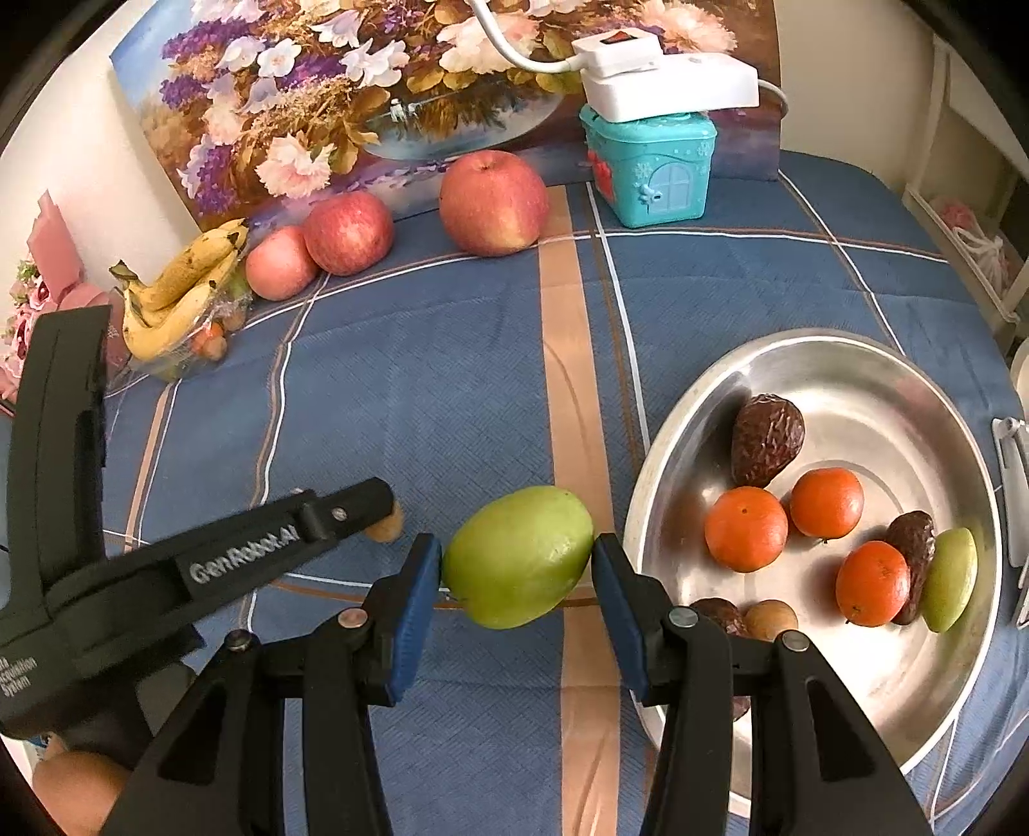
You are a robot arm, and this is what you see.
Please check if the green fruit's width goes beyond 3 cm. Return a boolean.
True

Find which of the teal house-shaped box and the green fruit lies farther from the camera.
The teal house-shaped box

